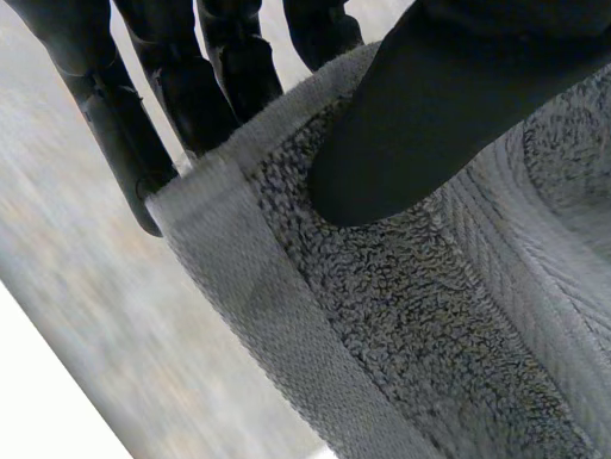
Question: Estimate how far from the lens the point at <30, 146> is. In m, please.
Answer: 0.617

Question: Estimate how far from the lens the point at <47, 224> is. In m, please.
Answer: 0.628

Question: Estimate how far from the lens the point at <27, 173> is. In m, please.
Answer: 0.620

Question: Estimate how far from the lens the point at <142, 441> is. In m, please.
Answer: 0.661

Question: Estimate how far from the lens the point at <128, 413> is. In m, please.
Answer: 0.656

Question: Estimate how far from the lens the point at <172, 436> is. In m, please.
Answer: 0.665

